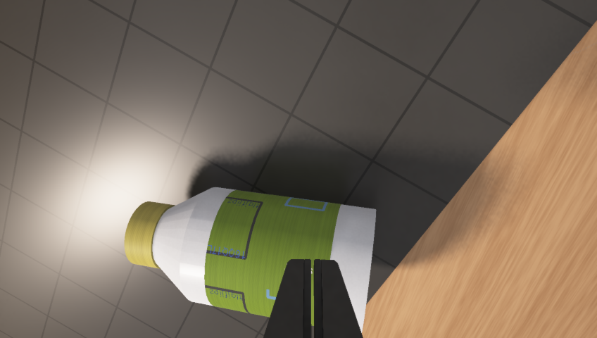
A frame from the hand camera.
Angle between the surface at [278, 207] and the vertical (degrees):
8
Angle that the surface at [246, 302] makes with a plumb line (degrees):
74
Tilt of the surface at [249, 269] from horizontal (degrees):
20
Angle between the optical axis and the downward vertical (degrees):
25
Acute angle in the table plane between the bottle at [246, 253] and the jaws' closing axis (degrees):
2
